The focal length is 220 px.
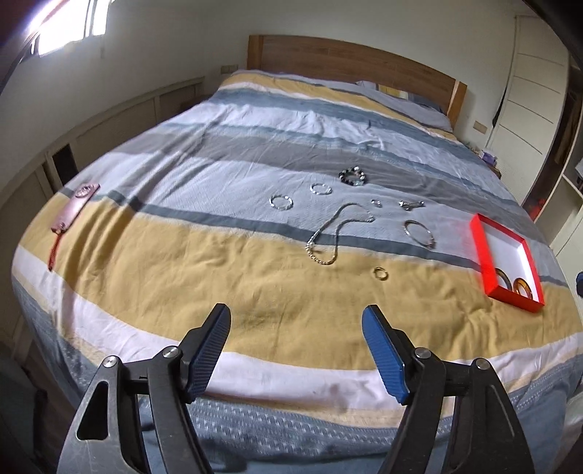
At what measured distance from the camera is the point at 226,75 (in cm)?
151.5

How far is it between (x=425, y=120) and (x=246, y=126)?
4.409ft

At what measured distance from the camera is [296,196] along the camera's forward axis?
1.294ft

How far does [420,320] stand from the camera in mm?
242

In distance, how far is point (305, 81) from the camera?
1211mm

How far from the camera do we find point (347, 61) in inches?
50.17

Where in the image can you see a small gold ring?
[379, 272]

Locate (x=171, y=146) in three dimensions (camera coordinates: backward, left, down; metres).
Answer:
(-0.492, 0.334, -0.274)

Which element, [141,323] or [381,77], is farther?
[381,77]

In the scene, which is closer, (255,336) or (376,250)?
(255,336)

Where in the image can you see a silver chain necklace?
(336, 233)

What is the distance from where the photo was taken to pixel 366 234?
349 millimetres

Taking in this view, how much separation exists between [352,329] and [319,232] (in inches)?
6.25

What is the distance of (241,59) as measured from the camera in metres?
1.397

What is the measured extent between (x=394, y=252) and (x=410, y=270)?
0.039 m

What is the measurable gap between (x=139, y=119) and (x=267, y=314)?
1576 mm

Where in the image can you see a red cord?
(54, 248)

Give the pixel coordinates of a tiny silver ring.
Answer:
(376, 202)

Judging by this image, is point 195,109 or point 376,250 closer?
point 376,250

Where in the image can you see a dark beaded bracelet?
(352, 177)

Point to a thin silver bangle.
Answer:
(419, 232)

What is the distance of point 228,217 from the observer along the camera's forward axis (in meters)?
0.339

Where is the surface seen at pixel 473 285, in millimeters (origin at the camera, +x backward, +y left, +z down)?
(-299, -310, 65)
